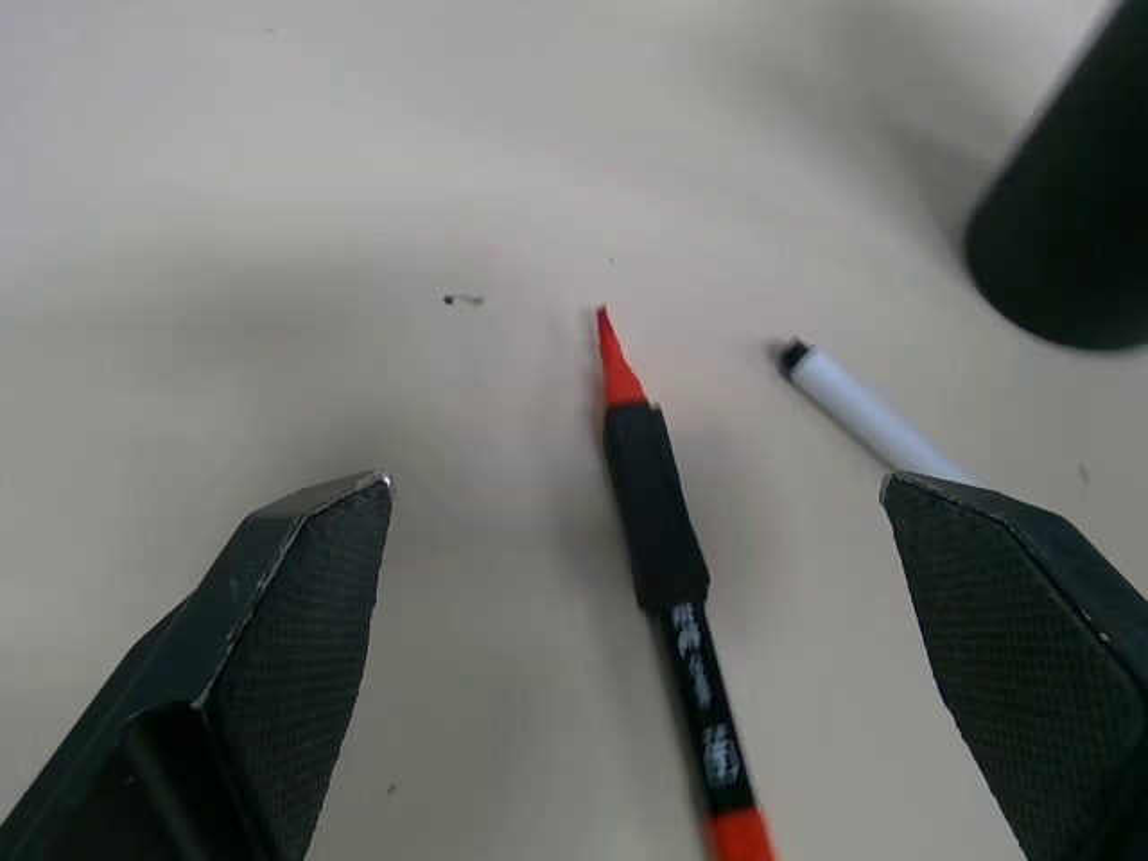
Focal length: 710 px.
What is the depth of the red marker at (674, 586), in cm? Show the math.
Real size ≈ 1.4 cm
Opposite edges: (635, 596), (708, 578)
Apparent size = √((708 − 635)² + (596 − 578)²) = 75 px
Depth = focal length × real size / apparent size = 710 × 1.4 / 75 = 13.3 cm
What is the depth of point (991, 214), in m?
0.177
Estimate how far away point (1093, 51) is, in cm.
14.2
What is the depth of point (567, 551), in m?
0.142
